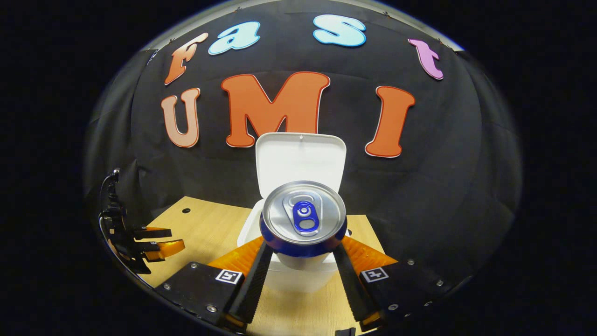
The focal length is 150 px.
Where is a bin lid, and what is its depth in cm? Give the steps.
Pixel: (299, 157)
Opposite edges: (256, 166), (344, 159)
Size in the image = √((344 - 256)² + (166 - 159)²) = 88 px
Physical size ≈ 18.5 cm
Depth = focal length × physical size / size in the image = 150 × 18.5 / 88 = 31.5 cm
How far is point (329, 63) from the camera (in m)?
0.325
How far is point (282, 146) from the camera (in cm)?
29.0
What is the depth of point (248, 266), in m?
0.082
